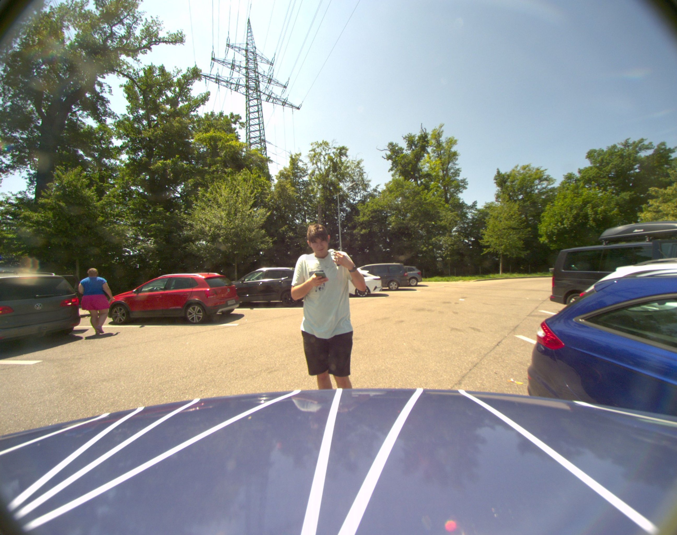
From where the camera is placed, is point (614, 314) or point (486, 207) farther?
point (486, 207)

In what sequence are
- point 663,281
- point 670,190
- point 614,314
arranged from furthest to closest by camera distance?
1. point 670,190
2. point 663,281
3. point 614,314

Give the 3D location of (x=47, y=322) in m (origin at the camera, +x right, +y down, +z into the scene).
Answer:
(-6.54, 1.17, 5.32)

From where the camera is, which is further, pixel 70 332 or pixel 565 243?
pixel 565 243

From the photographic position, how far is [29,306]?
16.7 feet

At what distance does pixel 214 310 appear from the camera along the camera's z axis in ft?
22.7

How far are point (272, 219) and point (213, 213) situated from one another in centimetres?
915

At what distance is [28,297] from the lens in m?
5.31

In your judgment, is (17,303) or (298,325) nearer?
(298,325)

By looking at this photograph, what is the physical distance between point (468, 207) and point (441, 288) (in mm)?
29818

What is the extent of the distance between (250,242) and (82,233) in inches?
313

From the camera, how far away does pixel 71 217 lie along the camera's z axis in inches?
442

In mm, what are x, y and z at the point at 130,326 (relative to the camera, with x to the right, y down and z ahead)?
(-6618, 1770, 7504)

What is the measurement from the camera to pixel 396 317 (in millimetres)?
7730

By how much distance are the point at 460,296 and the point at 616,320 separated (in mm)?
11659

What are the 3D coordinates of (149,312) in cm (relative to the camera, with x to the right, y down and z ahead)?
(-559, 124, 697)

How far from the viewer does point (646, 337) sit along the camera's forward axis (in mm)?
1280

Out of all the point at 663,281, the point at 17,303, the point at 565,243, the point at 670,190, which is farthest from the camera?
the point at 565,243

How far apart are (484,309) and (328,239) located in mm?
21541

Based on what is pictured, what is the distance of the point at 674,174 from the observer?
13.8 meters

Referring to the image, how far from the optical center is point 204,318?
22.2ft

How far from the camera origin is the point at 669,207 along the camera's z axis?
1375cm

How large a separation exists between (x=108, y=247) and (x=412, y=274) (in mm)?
18269
